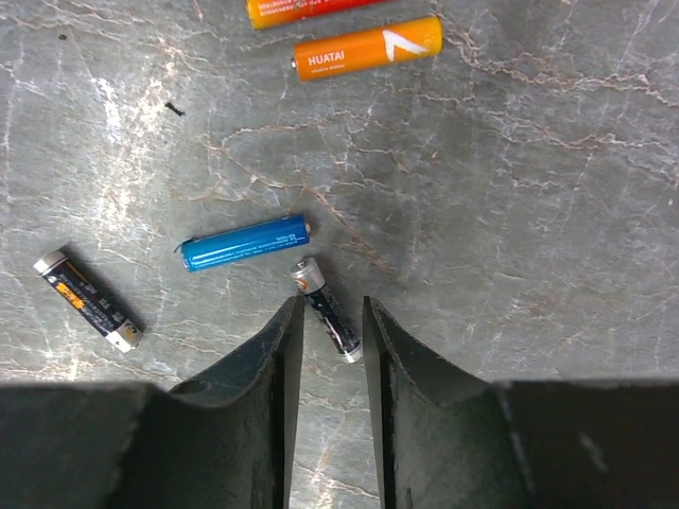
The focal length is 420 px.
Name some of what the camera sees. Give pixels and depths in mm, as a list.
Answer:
- blue battery (245, 244): 135 mm
- orange battery (366, 48): 117 mm
- dark battery (326, 308): 151 mm

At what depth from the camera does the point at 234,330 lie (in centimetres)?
15.7

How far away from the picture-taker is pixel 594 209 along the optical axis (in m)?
0.149

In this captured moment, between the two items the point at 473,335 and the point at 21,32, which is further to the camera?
the point at 473,335

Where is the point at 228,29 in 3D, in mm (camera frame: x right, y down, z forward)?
(-32, -67, 122)

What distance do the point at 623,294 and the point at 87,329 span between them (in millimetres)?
207

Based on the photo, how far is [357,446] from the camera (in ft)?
0.596

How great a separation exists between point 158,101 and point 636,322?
197 millimetres

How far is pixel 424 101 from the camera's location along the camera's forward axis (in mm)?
132

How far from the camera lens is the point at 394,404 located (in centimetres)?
7.4

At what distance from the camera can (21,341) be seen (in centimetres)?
15.4

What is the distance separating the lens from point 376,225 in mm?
146

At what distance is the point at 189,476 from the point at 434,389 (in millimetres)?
42

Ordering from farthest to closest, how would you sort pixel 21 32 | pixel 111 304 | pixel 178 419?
pixel 111 304, pixel 21 32, pixel 178 419

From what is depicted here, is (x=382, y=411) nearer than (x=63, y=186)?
Yes

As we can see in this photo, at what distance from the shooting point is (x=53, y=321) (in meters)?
0.152

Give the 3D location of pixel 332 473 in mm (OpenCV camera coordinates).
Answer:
(-2, 99, 186)

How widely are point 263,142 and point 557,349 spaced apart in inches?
5.57
